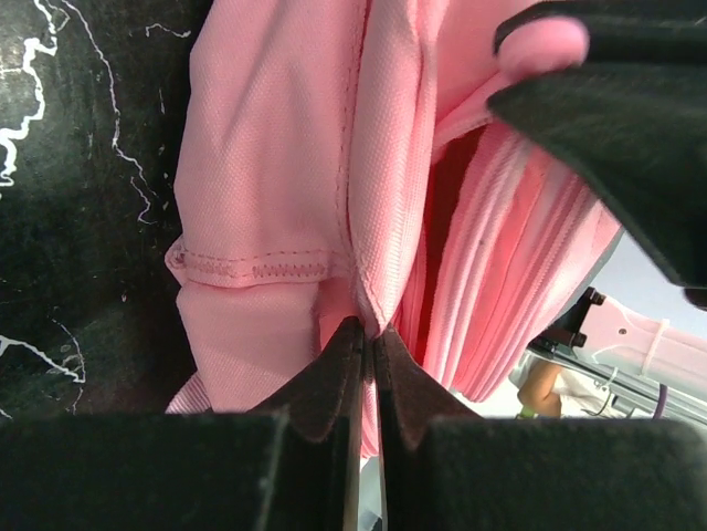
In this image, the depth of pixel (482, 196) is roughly 12 centimetres.
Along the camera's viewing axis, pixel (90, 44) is 11 centimetres out.
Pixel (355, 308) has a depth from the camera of 13 centimetres.
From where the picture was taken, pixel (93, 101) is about 11 centimetres away.
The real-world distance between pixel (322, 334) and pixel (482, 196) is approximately 6 centimetres.
